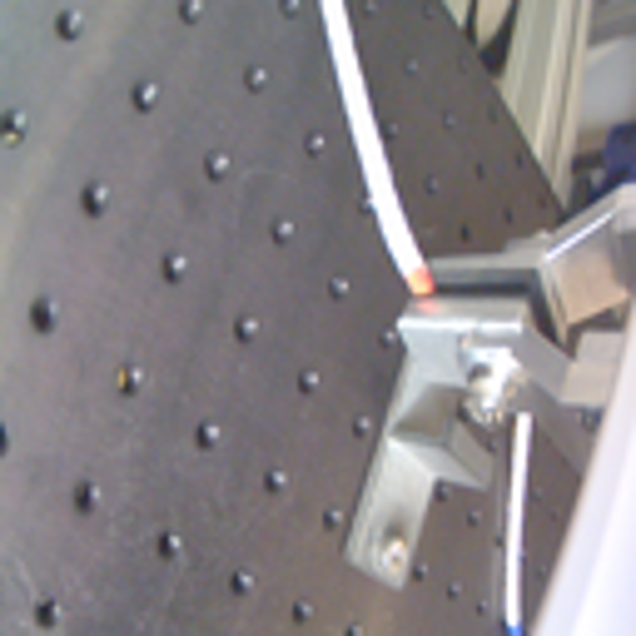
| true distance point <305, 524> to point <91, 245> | 88 mm |
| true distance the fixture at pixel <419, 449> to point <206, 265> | 83 mm |
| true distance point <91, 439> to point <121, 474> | 10 mm |
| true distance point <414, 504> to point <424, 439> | 30 mm |
